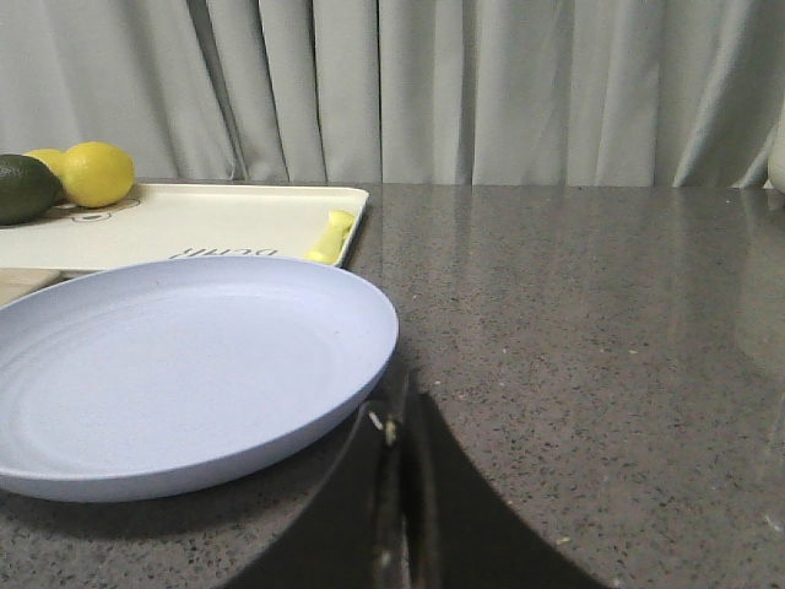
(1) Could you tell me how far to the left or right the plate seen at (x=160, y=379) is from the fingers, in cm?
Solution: 12.6 left
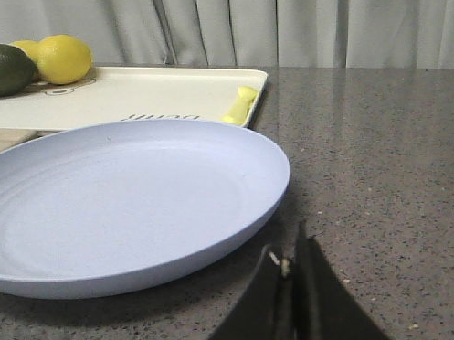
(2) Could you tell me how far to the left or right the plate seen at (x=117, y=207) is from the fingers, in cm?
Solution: 12.4 left
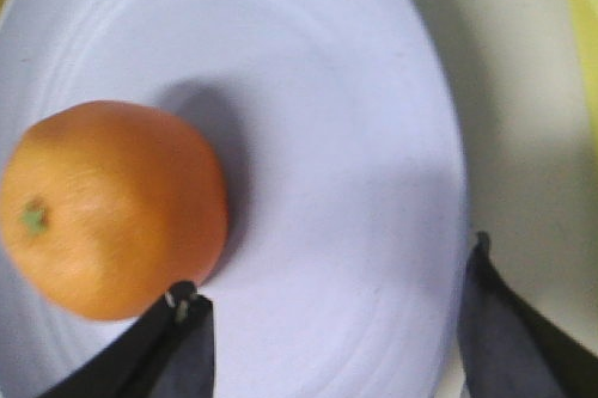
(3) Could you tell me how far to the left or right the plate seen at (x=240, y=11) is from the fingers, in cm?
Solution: 3.3 left
